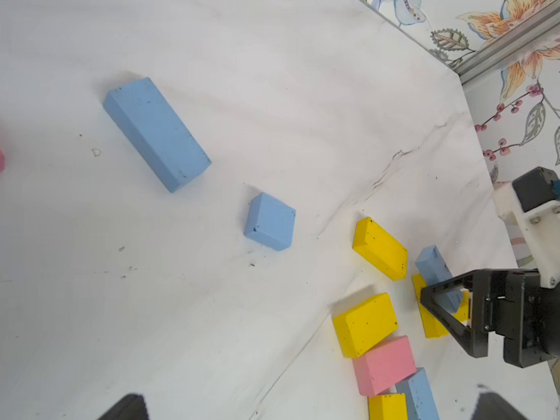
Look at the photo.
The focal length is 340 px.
**Question:** A laser rangefinder at the camera fires one pulse that strikes both the blue block at (135, 105) and the yellow block at (376, 245). Does the reflection off the blue block at (135, 105) come back later?
**Answer:** no

**Question:** To swap the blue block at (135, 105) and the yellow block at (376, 245), which way should someone at the camera slide the yellow block at (376, 245), right or left?
**Answer:** left

**Question:** Does dragging the blue block at (135, 105) leftward take it away from the middle of the image?
**Answer:** yes

